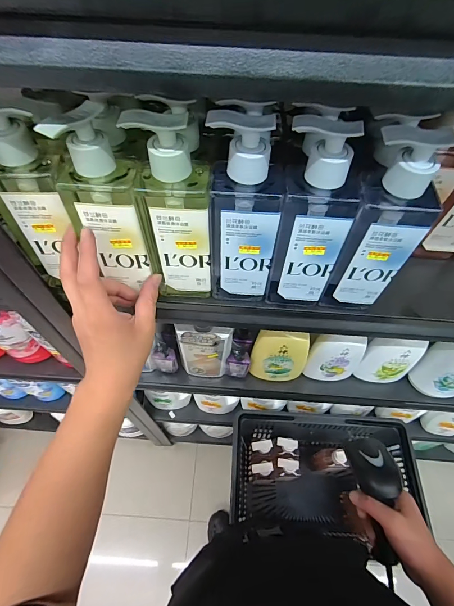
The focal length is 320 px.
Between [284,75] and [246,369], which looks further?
[246,369]

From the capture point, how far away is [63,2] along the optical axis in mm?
172

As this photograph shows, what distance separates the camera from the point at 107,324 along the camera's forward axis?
1.076 feet

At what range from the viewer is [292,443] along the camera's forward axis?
2.924 feet

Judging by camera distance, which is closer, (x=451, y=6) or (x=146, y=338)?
(x=451, y=6)

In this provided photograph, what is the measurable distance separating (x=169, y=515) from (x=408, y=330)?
1317 mm

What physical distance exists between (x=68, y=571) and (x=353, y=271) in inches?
16.70

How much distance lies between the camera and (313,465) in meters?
1.041

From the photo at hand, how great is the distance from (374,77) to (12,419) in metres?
1.553

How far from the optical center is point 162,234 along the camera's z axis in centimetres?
32.7

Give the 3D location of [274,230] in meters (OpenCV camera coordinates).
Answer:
(0.047, -0.071, 0.318)

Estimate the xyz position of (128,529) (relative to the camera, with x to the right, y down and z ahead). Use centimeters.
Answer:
(-39.0, 90.2, 128.7)

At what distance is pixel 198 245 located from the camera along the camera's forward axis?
339 mm

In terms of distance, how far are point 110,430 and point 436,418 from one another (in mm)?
958

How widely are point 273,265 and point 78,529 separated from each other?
0.343 meters

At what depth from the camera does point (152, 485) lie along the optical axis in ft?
4.526

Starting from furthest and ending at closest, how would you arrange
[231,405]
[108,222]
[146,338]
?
[231,405]
[146,338]
[108,222]

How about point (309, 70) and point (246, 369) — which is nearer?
point (309, 70)

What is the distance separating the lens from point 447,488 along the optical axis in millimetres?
1422

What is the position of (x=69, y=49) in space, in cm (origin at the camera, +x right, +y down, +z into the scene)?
(-9.4, -15.1, 19.2)

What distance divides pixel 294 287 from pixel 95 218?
230 mm

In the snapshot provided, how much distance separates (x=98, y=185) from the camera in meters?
0.298

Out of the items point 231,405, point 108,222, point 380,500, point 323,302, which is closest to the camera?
point 108,222
